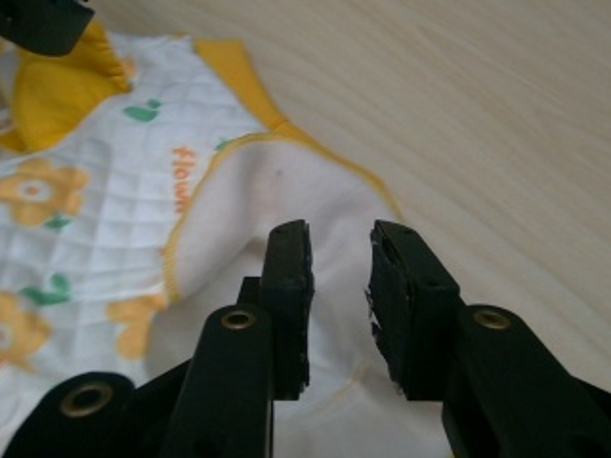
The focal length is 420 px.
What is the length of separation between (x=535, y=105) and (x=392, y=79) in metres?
0.07

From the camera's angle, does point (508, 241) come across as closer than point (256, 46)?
Yes

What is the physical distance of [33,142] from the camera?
160 mm

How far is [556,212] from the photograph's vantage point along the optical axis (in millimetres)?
182

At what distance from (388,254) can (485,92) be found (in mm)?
158

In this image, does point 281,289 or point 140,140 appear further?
point 140,140

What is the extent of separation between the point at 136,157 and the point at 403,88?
0.426 feet

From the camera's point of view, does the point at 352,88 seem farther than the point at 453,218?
Yes

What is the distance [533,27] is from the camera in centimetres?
22.3

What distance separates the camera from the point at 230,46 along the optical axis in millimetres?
194

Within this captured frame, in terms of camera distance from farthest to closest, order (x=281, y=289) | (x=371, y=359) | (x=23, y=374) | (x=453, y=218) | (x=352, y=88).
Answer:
(x=352, y=88) > (x=453, y=218) > (x=371, y=359) > (x=23, y=374) > (x=281, y=289)

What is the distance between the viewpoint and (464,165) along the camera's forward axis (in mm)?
190

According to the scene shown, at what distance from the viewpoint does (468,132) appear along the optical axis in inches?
7.75

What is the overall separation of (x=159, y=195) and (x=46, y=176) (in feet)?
0.13

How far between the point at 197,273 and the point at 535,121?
0.567 feet

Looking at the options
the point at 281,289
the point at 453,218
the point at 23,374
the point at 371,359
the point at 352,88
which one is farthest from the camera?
the point at 352,88

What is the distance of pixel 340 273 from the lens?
0.16 metres

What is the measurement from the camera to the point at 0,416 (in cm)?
12.3

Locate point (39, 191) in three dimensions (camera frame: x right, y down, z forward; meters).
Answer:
(-0.094, -0.013, 0.145)

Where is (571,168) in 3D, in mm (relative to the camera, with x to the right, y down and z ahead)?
(123, -28, 191)

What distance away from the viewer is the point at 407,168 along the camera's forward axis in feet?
0.62

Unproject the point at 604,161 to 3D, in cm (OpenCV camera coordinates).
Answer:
(13.9, -3.2, 19.2)

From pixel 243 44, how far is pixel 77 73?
83mm
